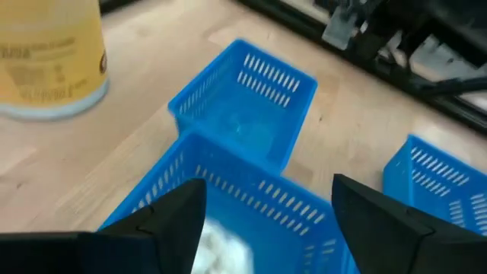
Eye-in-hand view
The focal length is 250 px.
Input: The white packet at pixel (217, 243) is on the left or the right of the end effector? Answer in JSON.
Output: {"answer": "left"}
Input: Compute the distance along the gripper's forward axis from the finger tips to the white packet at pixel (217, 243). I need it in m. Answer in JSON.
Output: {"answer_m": 0.066}
